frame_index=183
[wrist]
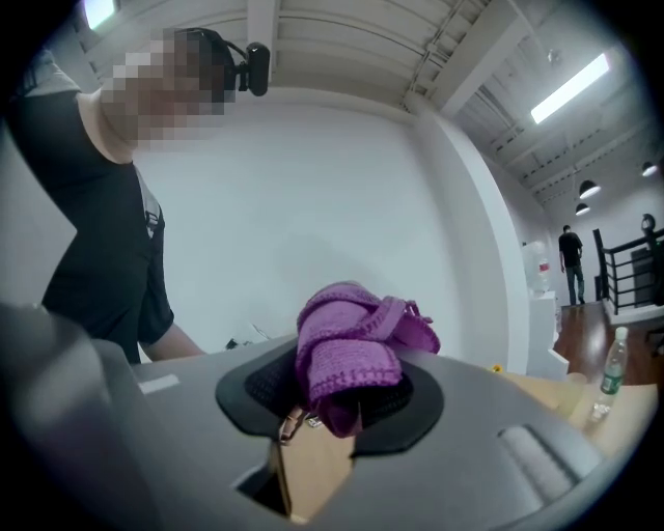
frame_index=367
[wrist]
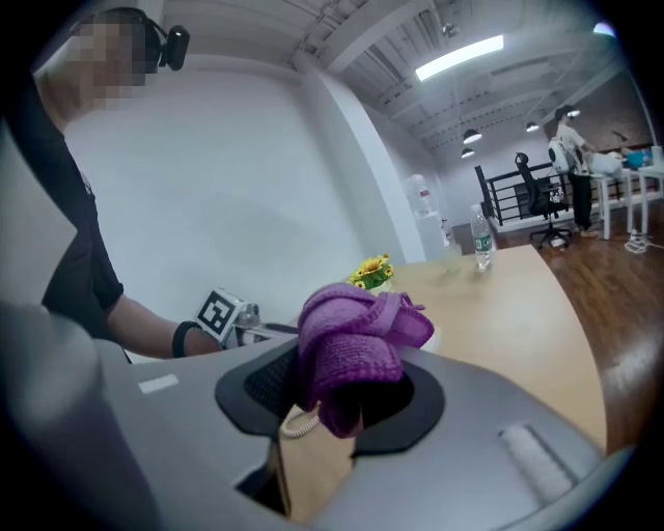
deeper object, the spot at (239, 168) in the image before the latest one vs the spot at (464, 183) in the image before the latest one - the spot at (464, 183) in the image before the latest one
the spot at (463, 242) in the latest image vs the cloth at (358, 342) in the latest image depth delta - 105 in
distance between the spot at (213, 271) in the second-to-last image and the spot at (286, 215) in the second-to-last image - 16 in
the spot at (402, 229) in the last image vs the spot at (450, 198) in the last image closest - the spot at (402, 229) in the last image
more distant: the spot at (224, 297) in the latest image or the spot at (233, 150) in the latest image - the spot at (233, 150) in the latest image
